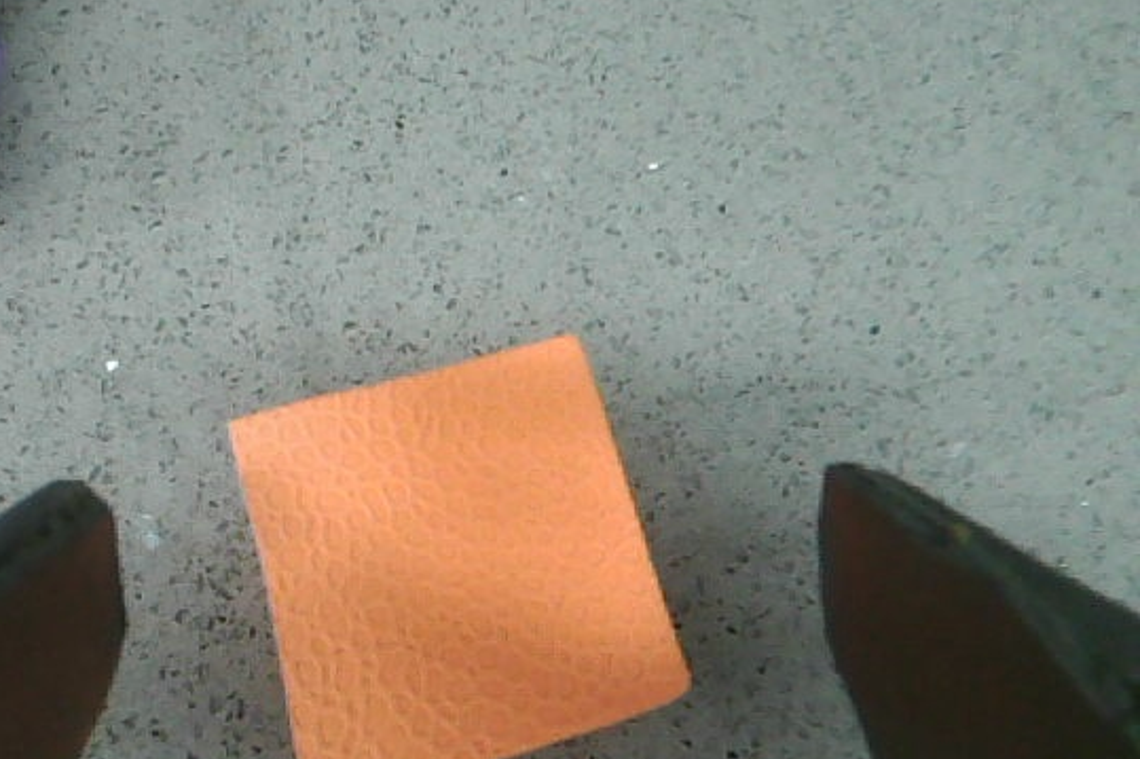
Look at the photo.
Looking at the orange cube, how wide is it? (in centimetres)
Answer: 5.7 cm
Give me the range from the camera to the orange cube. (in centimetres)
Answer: 15.7 cm
